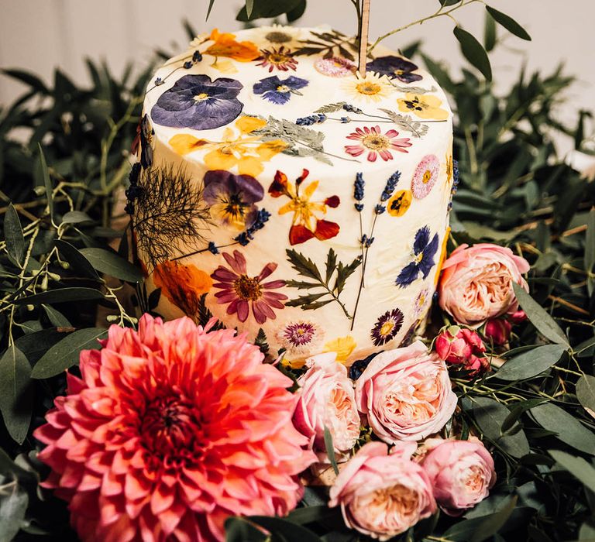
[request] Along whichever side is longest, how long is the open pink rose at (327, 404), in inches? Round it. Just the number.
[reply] 2
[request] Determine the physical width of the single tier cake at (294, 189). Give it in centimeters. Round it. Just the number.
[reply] 19
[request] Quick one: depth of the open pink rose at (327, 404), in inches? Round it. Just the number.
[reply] 20
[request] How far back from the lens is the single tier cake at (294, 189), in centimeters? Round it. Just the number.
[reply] 50
